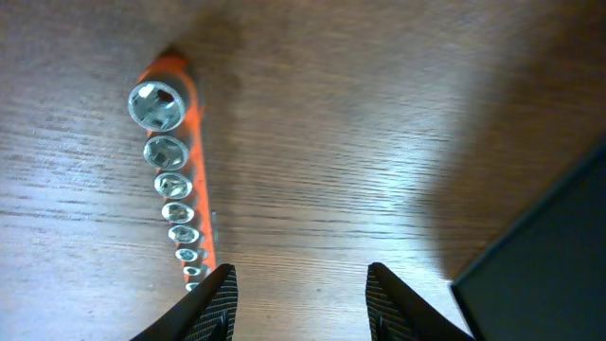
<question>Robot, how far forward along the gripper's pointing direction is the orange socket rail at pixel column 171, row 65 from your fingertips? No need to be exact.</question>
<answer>around 3 centimeters</answer>
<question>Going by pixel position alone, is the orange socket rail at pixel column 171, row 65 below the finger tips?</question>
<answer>no</answer>
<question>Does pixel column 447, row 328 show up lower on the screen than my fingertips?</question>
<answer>yes</answer>
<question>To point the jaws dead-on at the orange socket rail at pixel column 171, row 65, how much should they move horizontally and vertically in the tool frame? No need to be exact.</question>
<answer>4 centimeters to the left / 6 centimeters up</answer>
